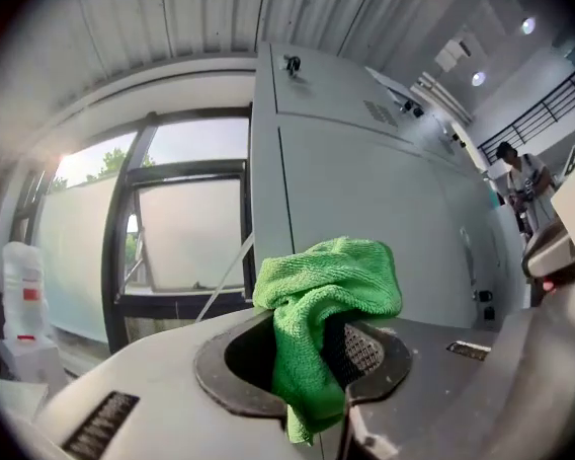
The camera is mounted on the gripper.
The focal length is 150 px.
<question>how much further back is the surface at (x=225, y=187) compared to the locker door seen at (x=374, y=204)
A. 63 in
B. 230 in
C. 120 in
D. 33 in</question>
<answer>D</answer>
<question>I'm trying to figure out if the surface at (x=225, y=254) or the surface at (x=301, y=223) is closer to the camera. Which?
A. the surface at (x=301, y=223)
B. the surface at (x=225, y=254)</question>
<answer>A</answer>
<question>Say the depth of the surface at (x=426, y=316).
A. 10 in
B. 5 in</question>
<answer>B</answer>
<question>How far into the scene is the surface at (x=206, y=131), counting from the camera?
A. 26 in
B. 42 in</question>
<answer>B</answer>
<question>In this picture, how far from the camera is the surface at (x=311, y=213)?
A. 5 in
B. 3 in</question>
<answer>A</answer>
